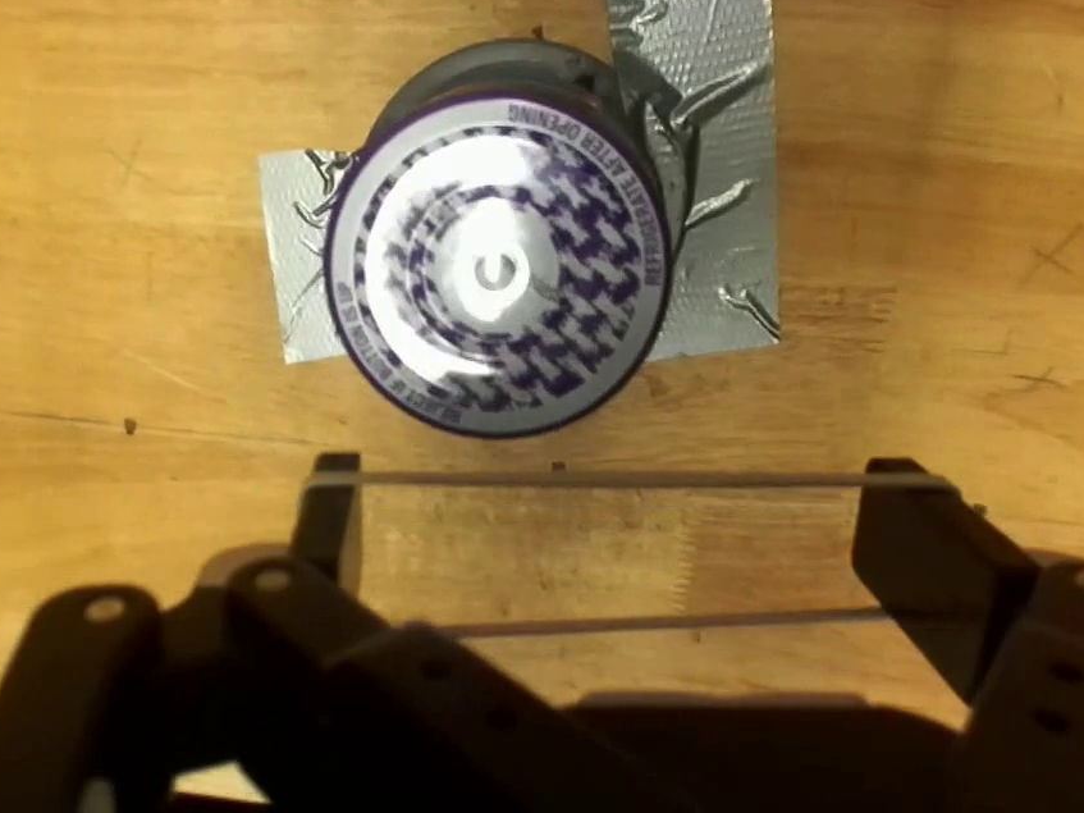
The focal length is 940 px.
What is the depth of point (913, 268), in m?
0.297
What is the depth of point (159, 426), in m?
0.336
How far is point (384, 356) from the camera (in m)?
0.175
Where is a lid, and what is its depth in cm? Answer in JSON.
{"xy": [497, 254], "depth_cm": 16.7}
